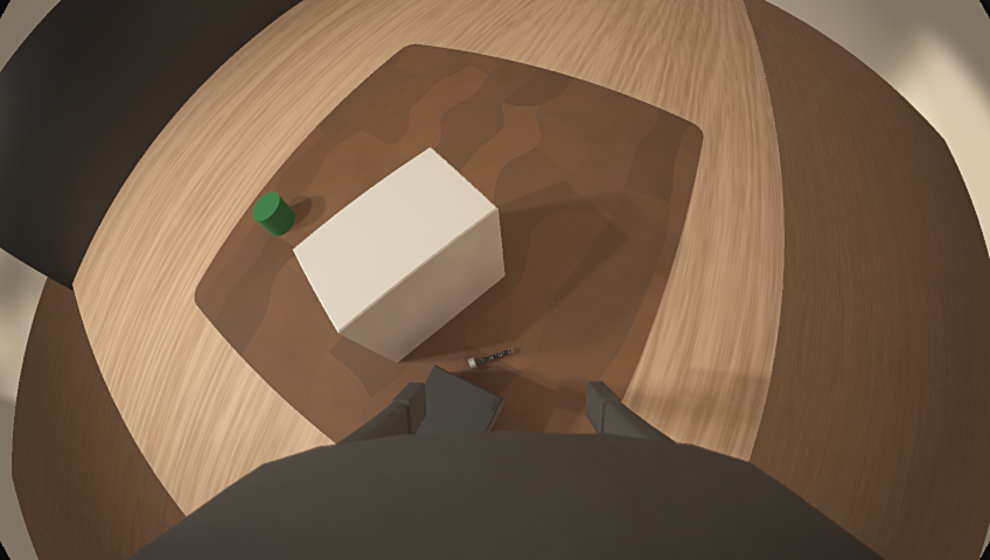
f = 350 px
jaw alignment to the bolt: 1.2 cm left / 0.3 cm up
lateral gap from the gripper to the cylinder: 19.6 cm left
TCP vertical move in camera frame for the cylinder: up
left or right from the fingertips to the box at pixel (405, 257): left
gripper centering move for pixel (459, 412): 2.5 cm left / 1.8 cm down
gripper-frame up/down to pixel (203, 480): 12.2 cm down
